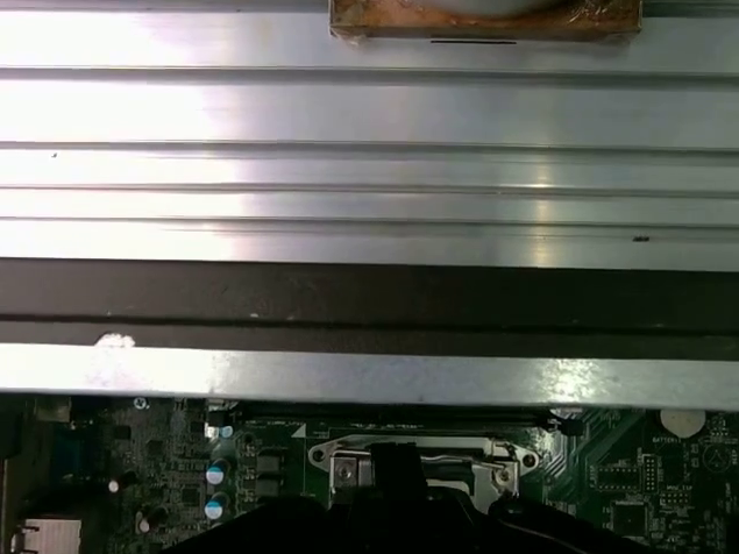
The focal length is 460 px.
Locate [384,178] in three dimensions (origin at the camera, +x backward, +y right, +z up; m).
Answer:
(-0.246, 0.008, 0.052)

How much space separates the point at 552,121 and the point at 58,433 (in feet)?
0.920

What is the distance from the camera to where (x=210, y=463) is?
20.6cm

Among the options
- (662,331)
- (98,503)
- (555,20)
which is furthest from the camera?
(555,20)

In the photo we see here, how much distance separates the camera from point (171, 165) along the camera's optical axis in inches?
9.52

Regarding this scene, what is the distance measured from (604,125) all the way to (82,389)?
0.862 ft

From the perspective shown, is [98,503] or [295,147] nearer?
[98,503]

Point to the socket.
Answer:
[424, 459]

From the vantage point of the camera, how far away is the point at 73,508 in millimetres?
186

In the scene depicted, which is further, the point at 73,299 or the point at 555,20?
the point at 555,20

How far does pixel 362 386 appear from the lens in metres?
0.061

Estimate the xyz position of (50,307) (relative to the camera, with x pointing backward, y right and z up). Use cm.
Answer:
(-6.1, -4.3, -0.4)

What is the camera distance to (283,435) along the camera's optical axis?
8.16 inches

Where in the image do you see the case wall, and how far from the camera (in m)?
(370, 376), 0.061 m

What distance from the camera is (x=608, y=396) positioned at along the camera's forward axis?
60 millimetres

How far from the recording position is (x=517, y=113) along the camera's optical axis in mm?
243

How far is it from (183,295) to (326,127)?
0.198 m

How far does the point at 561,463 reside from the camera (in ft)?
0.673

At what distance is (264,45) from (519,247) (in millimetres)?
172
